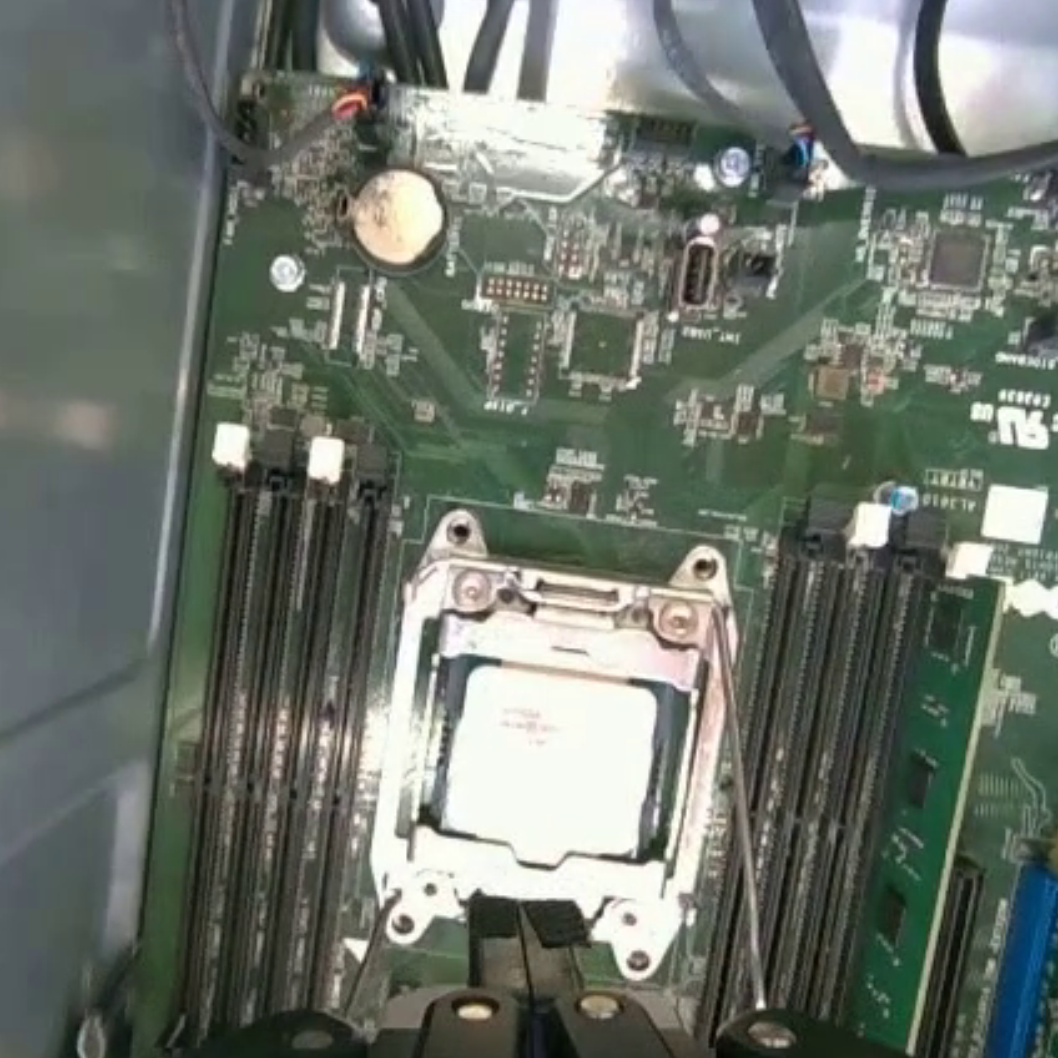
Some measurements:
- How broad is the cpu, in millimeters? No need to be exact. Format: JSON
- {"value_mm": 46}
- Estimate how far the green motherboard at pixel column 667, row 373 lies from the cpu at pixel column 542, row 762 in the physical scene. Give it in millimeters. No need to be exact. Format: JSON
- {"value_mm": 92}
